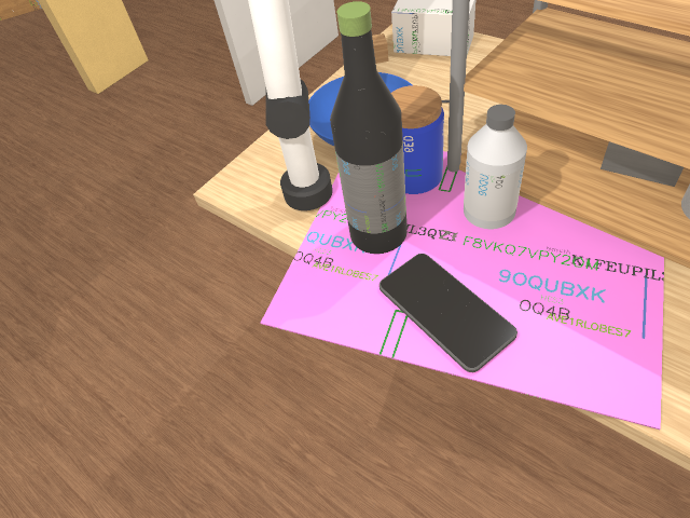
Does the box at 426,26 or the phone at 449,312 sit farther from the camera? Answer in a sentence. The box is further away.
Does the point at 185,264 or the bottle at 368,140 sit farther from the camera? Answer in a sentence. The point at 185,264 is further away.
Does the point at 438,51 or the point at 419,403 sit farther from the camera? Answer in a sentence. The point at 419,403 is further away.
